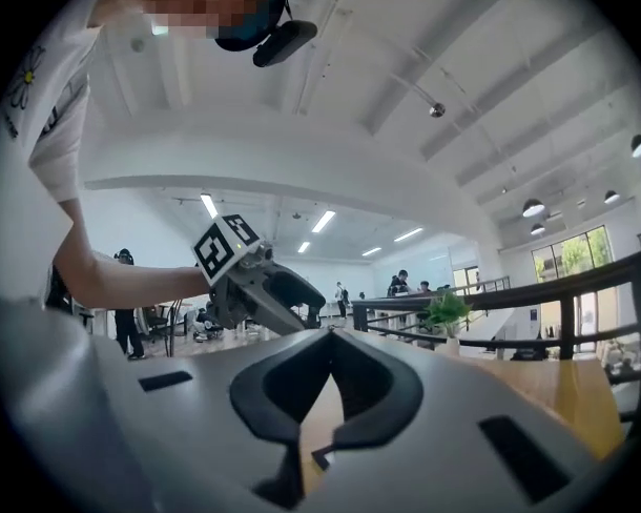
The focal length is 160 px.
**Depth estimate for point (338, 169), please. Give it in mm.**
roughly 1844mm

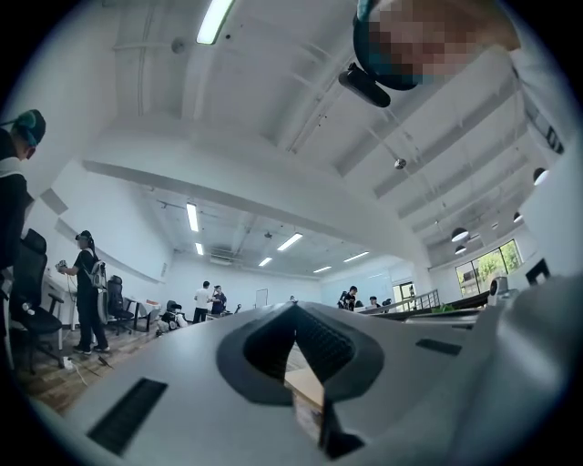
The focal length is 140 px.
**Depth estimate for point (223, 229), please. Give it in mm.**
roughly 4377mm

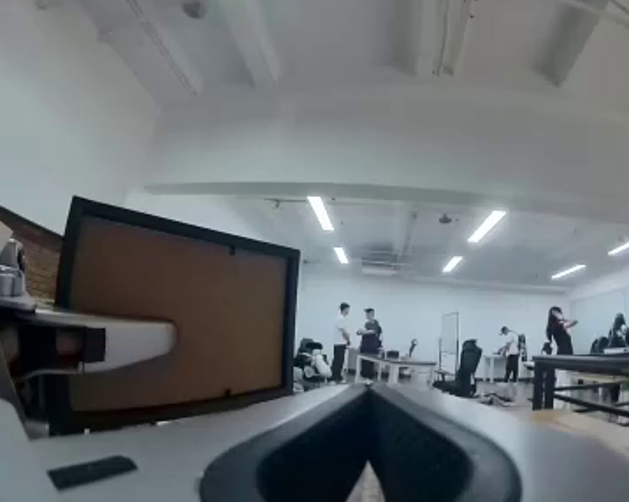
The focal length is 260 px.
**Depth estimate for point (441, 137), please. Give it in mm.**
roughly 1900mm

